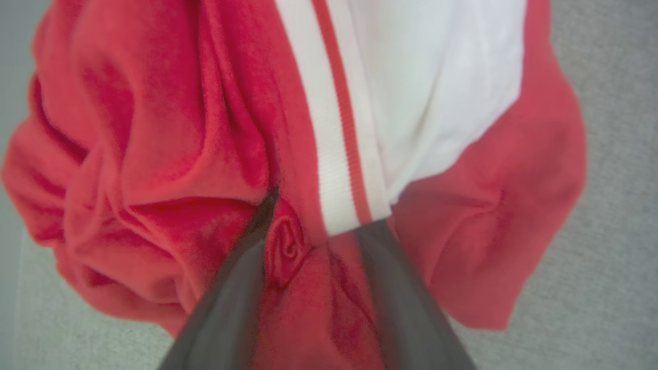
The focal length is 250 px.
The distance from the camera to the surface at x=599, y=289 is 9.1 cm.
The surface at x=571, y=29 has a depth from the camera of 7.8 cm.
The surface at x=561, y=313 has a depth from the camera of 9.3 cm.
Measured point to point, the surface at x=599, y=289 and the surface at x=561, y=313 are 1.8 cm apart.
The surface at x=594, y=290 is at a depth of 9.1 cm.
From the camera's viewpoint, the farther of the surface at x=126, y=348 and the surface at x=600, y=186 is the surface at x=126, y=348.
